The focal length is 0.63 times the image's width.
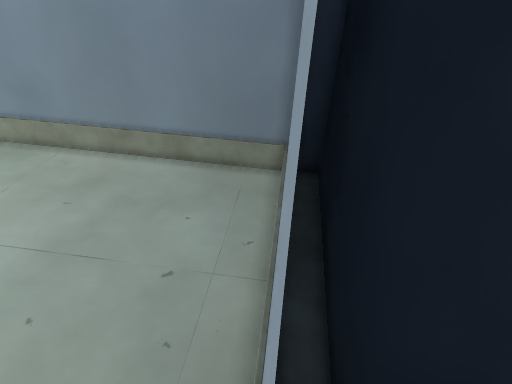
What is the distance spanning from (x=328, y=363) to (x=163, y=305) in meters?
0.292

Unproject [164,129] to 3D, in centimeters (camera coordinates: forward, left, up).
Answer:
(99.2, 27.9, 19.1)

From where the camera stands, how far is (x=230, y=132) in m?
0.969

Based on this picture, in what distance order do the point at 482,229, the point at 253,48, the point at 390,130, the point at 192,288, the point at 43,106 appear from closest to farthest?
1. the point at 482,229
2. the point at 390,130
3. the point at 192,288
4. the point at 253,48
5. the point at 43,106

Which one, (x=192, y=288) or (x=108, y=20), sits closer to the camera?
(x=192, y=288)

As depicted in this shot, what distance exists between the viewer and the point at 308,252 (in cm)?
70.7

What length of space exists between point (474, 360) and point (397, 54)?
0.287m

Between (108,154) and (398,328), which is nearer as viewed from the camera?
(398,328)

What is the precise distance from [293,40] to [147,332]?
2.373 feet

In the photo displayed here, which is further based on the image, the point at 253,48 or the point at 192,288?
the point at 253,48

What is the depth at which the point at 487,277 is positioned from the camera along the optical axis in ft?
0.507

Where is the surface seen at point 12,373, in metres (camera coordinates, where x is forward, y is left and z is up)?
(0.467, 0.350, -0.261)

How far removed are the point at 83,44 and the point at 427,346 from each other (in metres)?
1.023

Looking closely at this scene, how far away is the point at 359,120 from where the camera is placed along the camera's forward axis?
1.585 ft

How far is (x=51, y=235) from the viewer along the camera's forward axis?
713 mm

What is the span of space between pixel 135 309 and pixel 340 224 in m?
0.382

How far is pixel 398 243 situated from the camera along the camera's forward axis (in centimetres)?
27.3

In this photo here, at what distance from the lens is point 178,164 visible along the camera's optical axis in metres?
1.008

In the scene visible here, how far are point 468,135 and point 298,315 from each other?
1.518ft

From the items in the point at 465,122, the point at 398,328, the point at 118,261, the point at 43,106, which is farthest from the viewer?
the point at 43,106

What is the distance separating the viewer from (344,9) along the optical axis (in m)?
0.764

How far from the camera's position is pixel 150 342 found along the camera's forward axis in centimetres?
51.7

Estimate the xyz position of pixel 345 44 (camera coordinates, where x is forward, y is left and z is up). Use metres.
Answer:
(0.719, -0.198, 0.326)
